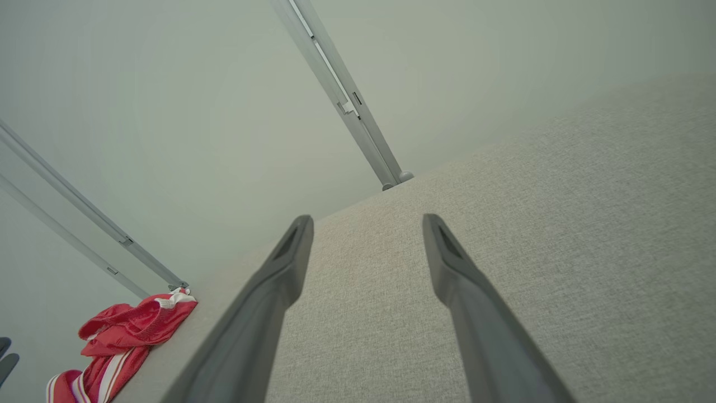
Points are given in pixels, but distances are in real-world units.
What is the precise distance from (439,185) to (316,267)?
21.6 cm

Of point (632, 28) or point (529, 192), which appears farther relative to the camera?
point (632, 28)

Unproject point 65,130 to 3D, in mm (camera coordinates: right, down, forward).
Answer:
(-948, -231, 849)

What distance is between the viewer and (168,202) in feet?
3.139

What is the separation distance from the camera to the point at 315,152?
2.621 ft

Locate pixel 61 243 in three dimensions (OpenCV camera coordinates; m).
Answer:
(-0.982, 0.141, 0.871)

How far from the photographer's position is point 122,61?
0.716 meters

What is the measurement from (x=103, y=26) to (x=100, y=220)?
0.692m

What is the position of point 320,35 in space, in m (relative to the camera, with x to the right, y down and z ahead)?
(-0.088, -0.393, 0.649)

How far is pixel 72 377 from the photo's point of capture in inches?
17.21

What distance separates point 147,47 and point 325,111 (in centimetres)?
49.0

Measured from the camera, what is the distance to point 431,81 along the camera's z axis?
2.214 ft

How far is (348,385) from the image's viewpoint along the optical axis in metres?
0.234

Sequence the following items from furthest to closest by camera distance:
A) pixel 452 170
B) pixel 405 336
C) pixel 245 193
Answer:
pixel 245 193, pixel 452 170, pixel 405 336

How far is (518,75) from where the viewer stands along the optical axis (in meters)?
0.642

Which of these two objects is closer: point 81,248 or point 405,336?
point 405,336

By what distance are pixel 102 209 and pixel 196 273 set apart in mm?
419

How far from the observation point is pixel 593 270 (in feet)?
0.660

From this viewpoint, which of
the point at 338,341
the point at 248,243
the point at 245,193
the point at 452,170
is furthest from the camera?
the point at 248,243

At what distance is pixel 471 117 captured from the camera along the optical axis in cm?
70.7

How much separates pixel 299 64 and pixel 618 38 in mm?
727

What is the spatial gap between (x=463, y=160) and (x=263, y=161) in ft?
1.976

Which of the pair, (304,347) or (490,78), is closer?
(304,347)
